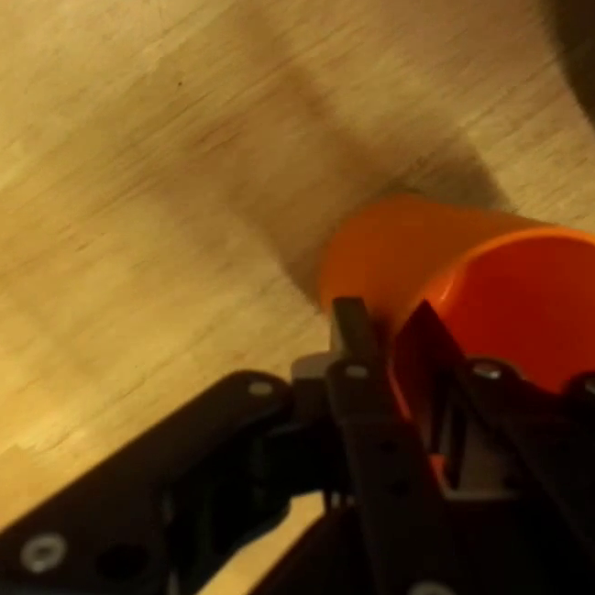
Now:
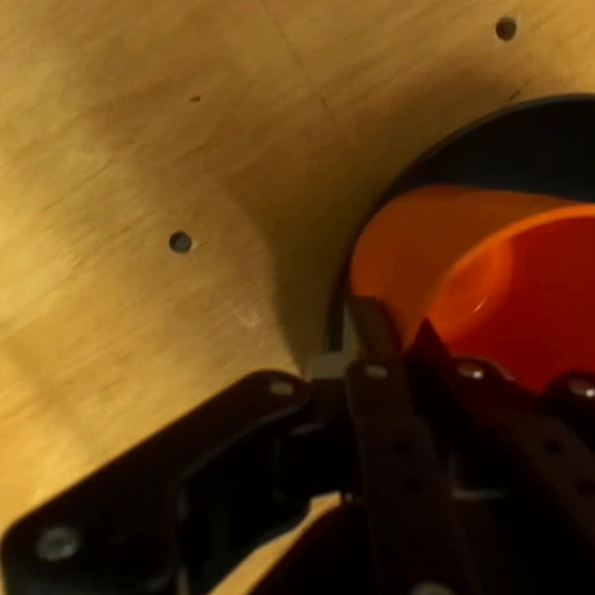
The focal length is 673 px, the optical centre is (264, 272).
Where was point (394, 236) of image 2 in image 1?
moved
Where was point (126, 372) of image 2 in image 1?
[336, 83]
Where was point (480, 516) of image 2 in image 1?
on the gripper
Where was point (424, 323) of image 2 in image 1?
on the gripper
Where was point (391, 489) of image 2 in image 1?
on the gripper
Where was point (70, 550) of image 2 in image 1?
on the gripper
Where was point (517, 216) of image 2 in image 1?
moved
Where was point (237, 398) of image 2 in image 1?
on the gripper
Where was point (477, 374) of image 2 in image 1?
on the gripper
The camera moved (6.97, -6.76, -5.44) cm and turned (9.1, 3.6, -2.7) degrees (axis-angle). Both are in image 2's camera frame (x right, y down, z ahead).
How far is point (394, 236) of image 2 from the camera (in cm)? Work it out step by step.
Match in image 1: it moved, so can't triangulate
Depth by eye ≈ 20.4 cm
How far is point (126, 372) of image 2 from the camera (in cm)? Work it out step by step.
Match in image 1: (336, 83)
Lens distortion: small
Corrected for the turn = (336, 83) rotated by (-9.1, -3.6, 2.7) degrees = (298, 197)
Disparity in y = 197 − 372 = -175 px
Pixels from centre = 197 − 272 = -75 px
Depth = (focal length × move down − pixels from centre × move ahead) ÷ disparity = (673 × (-6.76) − (-75) × (-5.44)) ÷ (-175) = (-4549.48 − 408) ÷ (-175) = -4957.48 ÷ (-175) = 28.3 cm
